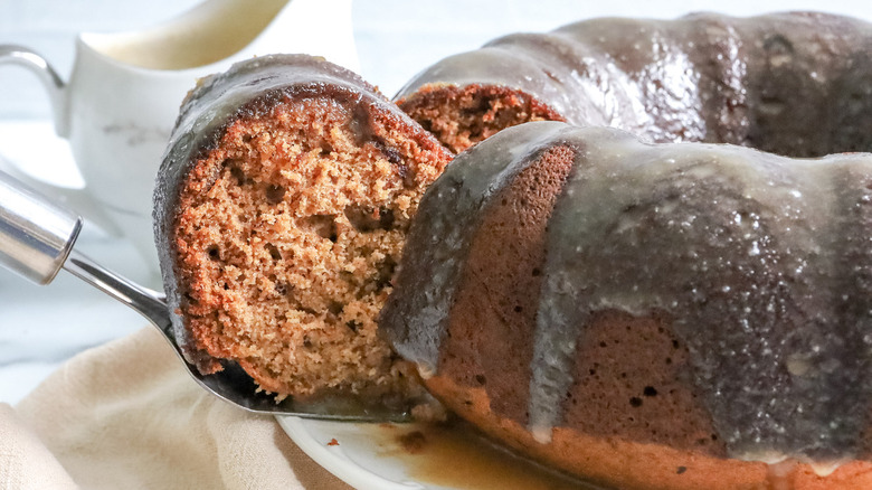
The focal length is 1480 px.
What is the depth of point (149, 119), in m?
0.487
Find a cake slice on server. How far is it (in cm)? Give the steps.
Location: (292, 226)
Edges: (285, 55), (302, 397)
Size in pixels = sqrt((302 - 285)^2 + (397 - 55)^2) = 342 px
Actual size ≈ 8.5 cm
Distance = focal length * actual size / size in pixels = 1480 * 8.5 / 342 = 36.8 cm
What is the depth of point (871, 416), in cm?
31.5
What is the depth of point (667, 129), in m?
0.465
